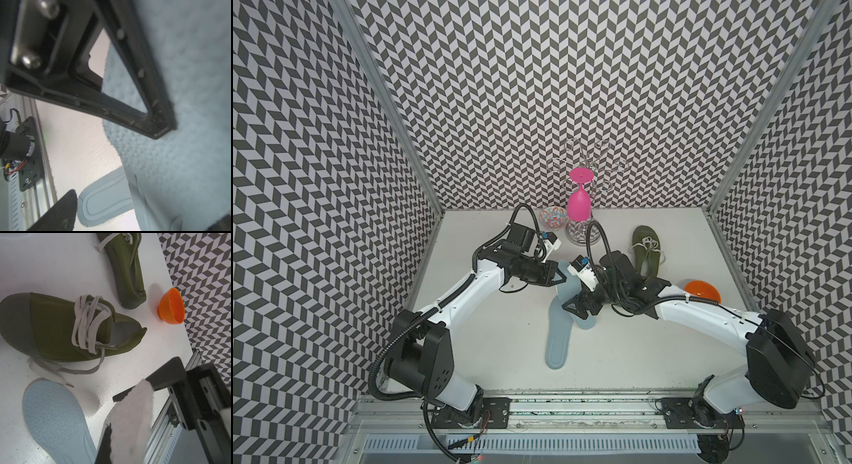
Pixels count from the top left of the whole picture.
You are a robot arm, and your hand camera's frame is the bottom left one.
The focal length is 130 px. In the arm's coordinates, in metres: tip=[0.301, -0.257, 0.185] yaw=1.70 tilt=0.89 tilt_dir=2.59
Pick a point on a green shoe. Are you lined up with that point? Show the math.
Green shoe: at (55, 328)
Going straight down, the gripper lands at: (50, 401)
Error right in the picture ≈ -0.013 m (as if seen from straight overhead; perspective puts the point's pixel right of the landing spot)
Error up in the picture ≈ 0.096 m
Picture right, in the arm's axes = (cos(yaw), sin(yaw)) = (cos(1.70), sin(1.70)) = (-0.129, 0.992)
Picture up, in the arm's axes = (-sin(yaw), cos(yaw)) = (-0.992, -0.129)
Move = error right × picture right + error up × picture up = -0.013 × (-0.129, 0.992) + 0.096 × (-0.992, -0.129) = (-0.094, -0.025) m
Goal = tip + move = (0.301, -0.257) + (-0.094, -0.025) = (0.207, -0.282) m
Distance to move = √((-0.094)² + (-0.025)²) = 0.097 m
Lined up (within 0.02 m)? 0.097 ≥ 0.02, so no
